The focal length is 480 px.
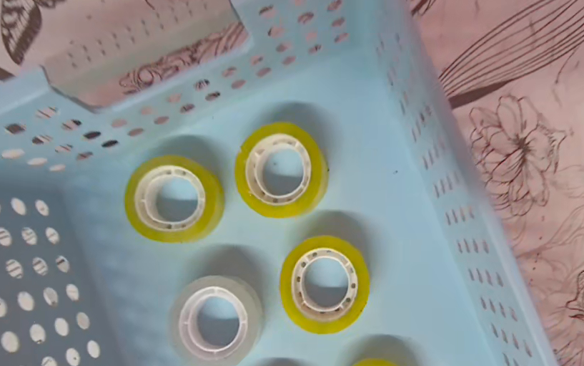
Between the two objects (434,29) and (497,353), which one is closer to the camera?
(497,353)

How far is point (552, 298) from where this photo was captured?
0.249 metres

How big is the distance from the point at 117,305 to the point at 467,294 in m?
0.198

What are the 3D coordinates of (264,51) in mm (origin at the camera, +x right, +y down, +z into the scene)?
(-11, -59, 250)

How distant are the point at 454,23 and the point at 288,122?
0.361ft

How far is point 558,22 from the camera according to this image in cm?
26.6

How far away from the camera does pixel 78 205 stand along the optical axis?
0.300 m

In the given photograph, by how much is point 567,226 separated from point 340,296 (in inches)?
5.34

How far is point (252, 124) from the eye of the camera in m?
0.288

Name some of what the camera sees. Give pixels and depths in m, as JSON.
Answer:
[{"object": "storage box", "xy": [449, 324], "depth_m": 0.256}]

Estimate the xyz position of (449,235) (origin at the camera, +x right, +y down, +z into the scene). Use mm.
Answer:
(88, 27, 252)

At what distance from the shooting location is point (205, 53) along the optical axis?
30.3 centimetres

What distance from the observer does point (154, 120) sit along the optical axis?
27.3 centimetres

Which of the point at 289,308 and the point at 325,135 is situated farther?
the point at 325,135

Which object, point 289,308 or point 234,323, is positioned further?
point 234,323

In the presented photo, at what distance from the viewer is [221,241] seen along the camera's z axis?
0.285 m

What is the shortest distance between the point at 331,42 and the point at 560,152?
14.2cm

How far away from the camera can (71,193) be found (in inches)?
11.83
